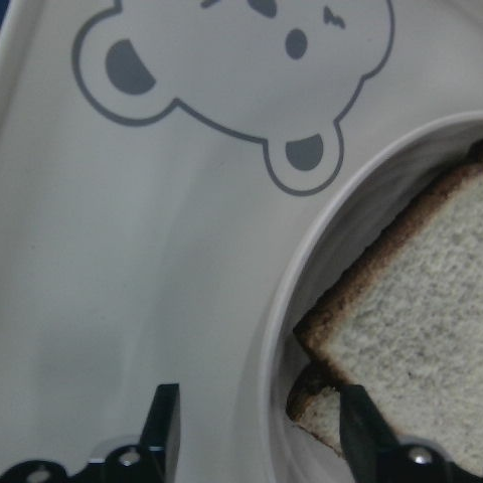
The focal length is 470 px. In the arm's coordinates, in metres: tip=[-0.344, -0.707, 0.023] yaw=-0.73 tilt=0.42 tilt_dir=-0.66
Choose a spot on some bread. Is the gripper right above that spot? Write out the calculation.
Bread: at (462, 302)
Where the gripper would land: (236, 391)
Error right in the image ≈ 0.069 m
Error up in the image ≈ 0.035 m
Image right, in the arm's axes = (cos(yaw), sin(yaw)) = (cos(-0.73), sin(-0.73)) = (0.745, -0.667)
Image up, in the arm's axes = (-sin(yaw), cos(yaw)) = (0.667, 0.745)
Move = error right * image right + error up * image up = 0.069 * (0.745, -0.667) + 0.035 * (0.667, 0.745) = (0.075, -0.020) m
New position = tip + move = (-0.344, -0.707) + (0.075, -0.020) = (-0.269, -0.727) m
Length of the move = sqrt(0.075^2 + (-0.020)^2) = 0.078 m
Lined up (within 0.02 m)? 0.078 >= 0.02, so no
